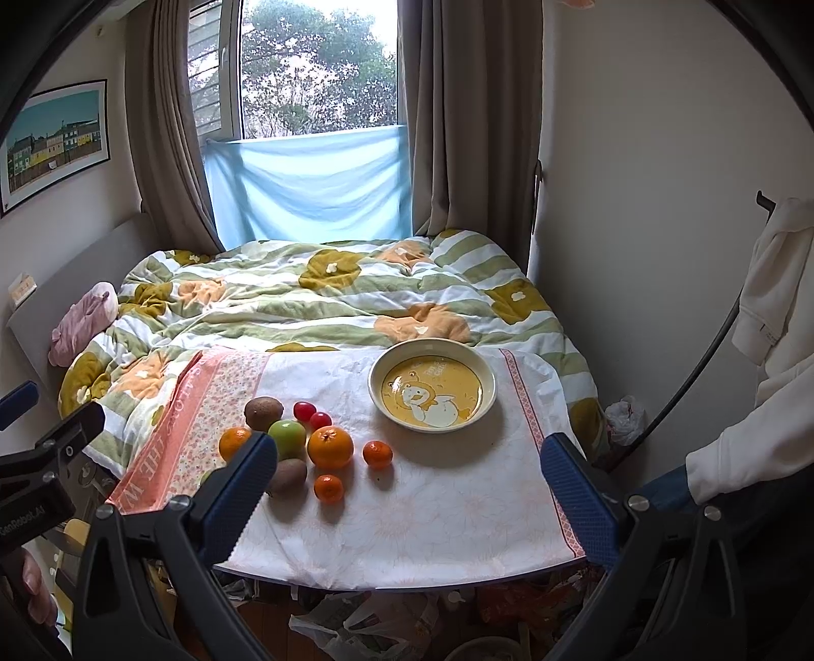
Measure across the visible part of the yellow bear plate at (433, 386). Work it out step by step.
Physical size ~ 19.9 cm
Edges: (368, 385), (495, 385)
Size in the image = 495 - 368 = 127 px
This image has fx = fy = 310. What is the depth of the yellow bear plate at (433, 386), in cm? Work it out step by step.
Depth = focal length * physical size / size in the image = 310 * 19.9 / 127 = 48.6 cm
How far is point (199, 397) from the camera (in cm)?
47.9
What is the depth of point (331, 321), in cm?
93.7
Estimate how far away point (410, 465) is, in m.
0.400
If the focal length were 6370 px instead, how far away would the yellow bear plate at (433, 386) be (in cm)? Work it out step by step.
Depth = focal length * physical size / size in the image = 6370 * 19.9 / 127 = 998.1 cm
